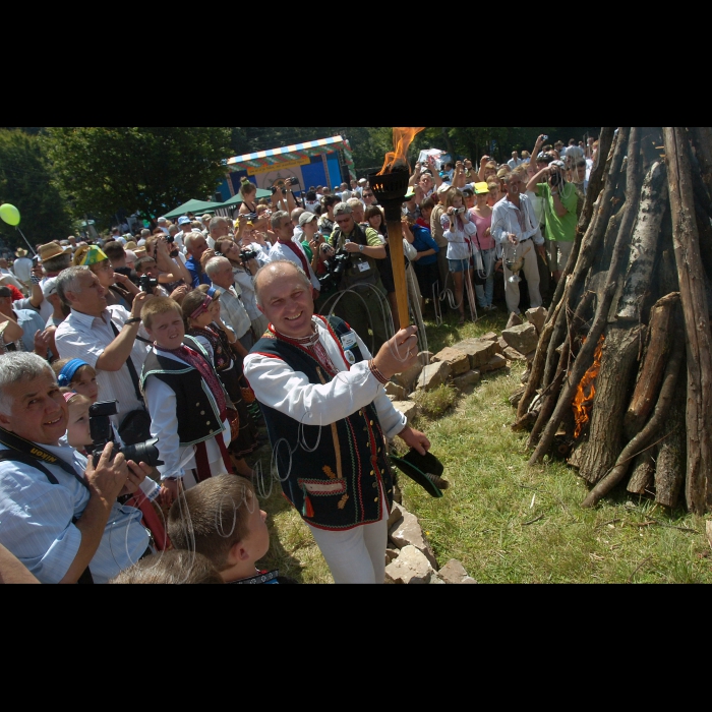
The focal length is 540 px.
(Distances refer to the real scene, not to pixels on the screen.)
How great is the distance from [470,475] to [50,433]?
138 inches

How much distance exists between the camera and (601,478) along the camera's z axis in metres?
4.31

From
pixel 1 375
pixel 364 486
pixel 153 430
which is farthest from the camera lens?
pixel 153 430

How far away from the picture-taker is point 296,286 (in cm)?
246

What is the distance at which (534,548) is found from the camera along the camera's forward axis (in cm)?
381

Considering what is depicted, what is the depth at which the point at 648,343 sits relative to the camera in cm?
420

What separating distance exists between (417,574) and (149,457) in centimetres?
187

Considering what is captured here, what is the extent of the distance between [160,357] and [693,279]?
3.85m

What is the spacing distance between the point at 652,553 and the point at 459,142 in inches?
1000

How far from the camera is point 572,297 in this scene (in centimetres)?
492

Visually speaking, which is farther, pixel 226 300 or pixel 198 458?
pixel 226 300

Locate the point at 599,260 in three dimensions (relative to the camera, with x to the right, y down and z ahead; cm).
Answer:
(215, -84, 474)

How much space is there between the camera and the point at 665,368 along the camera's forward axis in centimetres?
411

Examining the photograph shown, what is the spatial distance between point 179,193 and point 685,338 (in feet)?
91.0

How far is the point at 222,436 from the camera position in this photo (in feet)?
13.0

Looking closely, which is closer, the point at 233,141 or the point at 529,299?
the point at 529,299

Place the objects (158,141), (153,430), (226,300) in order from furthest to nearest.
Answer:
(158,141) > (226,300) > (153,430)

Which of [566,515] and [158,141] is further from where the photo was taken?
[158,141]

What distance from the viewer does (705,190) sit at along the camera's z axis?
13.6 ft

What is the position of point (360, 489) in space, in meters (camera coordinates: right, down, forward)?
(0.02, 0.66, 2.64)

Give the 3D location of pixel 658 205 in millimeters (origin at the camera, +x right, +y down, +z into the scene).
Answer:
(2372, -1176, 4215)

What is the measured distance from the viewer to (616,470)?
13.7 feet

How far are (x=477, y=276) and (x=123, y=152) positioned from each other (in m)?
23.2
